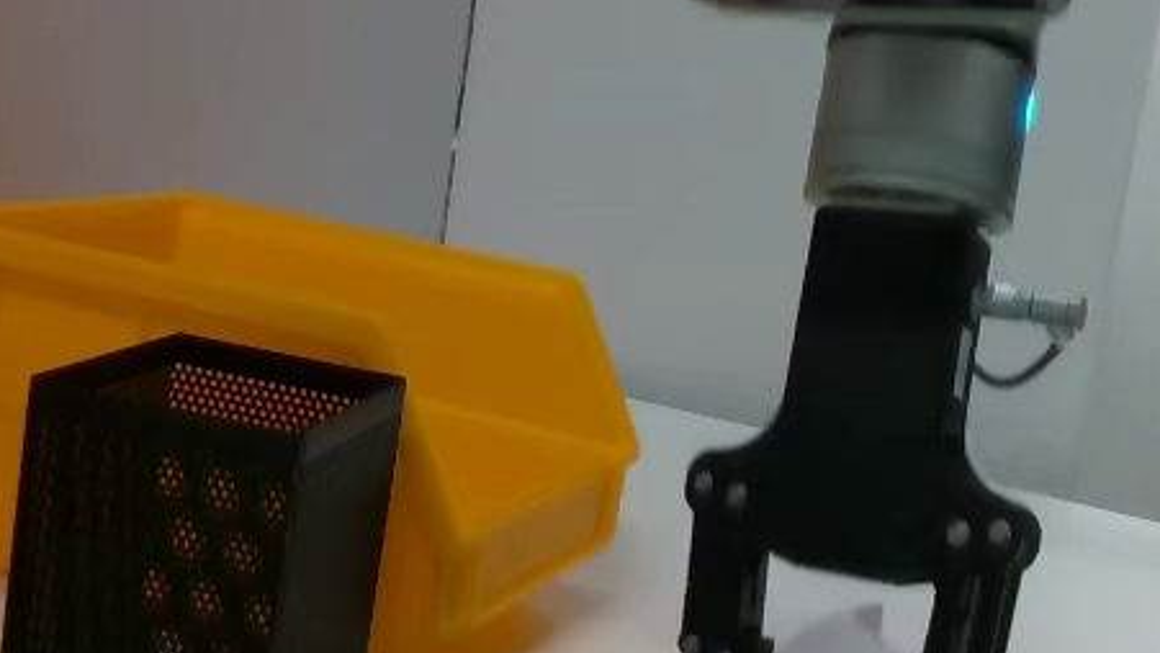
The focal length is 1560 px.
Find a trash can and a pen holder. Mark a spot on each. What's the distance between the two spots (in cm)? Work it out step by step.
Trash can: pixel (335, 353), depth ≈ 47.3 cm
Pen holder: pixel (181, 584), depth ≈ 38.9 cm
Offset across the image ≈ 5.4 cm
Depth offset = 47.3 - 38.9 = 8.4 cm
Total distance = √(offset across the image² + depth offset²) = √(5.4² + 8.4²) = 10.0 cm
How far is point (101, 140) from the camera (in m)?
0.67
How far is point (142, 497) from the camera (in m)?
0.39
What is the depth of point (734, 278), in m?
0.94
